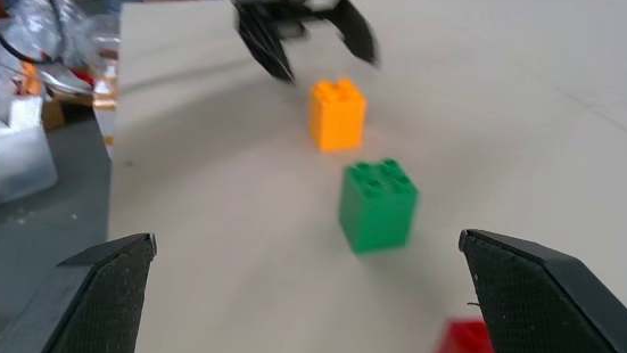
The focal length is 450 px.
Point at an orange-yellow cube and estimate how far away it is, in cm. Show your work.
Location: (337, 104)
Opposite edges: (338, 82), (338, 150)
Span in pixels = 150 − 82 = 68 px
Physical span ≈ 4.7 cm
Depth = focal length × physical span ÷ span in pixels = 450 × 4.7 ÷ 68 = 31.1 cm
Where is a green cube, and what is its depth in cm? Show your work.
Location: (380, 197)
Opposite edges: (378, 163), (378, 249)
Span in pixels = 249 − 163 = 86 px
Physical span ≈ 4.6 cm
Depth = focal length × physical span ÷ span in pixels = 450 × 4.6 ÷ 86 = 24.1 cm
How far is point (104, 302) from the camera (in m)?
0.07
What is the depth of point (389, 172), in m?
0.23
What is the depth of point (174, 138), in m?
0.33
